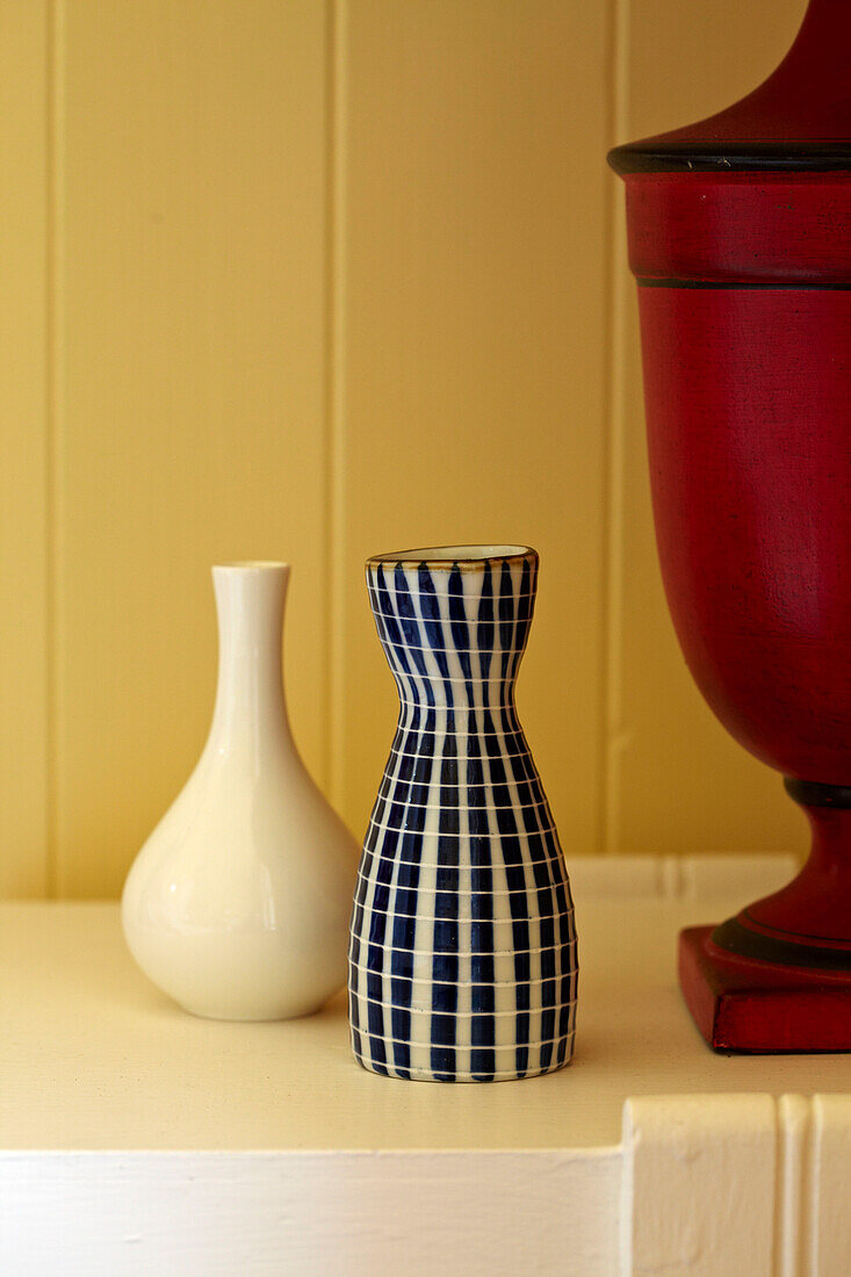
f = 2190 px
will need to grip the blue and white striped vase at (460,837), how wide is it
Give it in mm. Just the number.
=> 60
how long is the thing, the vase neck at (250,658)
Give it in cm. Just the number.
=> 6.4
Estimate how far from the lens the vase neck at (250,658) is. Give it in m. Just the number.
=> 0.747
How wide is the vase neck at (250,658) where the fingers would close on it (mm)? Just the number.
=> 21
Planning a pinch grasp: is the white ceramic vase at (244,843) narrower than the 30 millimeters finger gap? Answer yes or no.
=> no
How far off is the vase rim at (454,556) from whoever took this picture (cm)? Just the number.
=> 70.2
